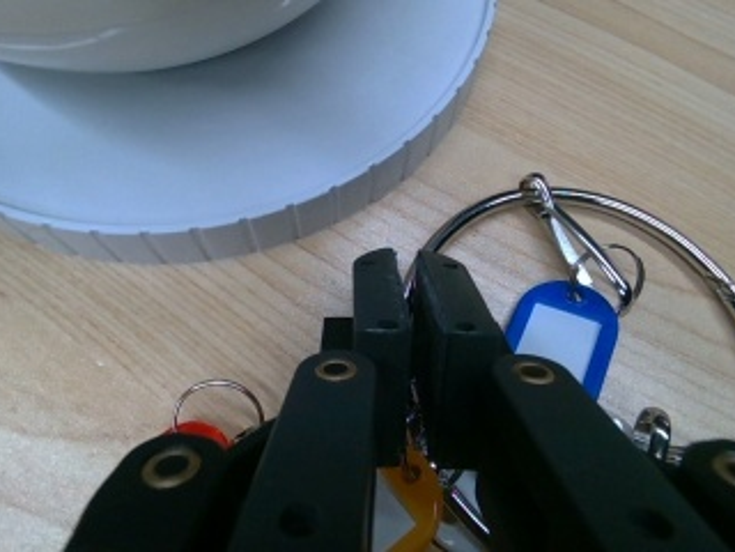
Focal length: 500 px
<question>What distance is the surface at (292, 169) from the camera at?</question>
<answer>Roughly 10.9 cm.</answer>
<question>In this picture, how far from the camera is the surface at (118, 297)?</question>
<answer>Approximately 11.1 cm.</answer>
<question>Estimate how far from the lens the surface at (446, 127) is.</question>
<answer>Estimated at 12.7 cm.</answer>
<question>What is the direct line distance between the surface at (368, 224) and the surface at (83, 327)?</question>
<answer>It comes to 6.8 cm.</answer>
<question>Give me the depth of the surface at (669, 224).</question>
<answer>It's roughly 12.7 cm from the lens.</answer>
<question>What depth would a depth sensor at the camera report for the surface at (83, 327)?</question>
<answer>Roughly 10.8 cm from the viewpoint.</answer>
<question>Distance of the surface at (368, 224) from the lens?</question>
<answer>Depth: 12.1 cm.</answer>
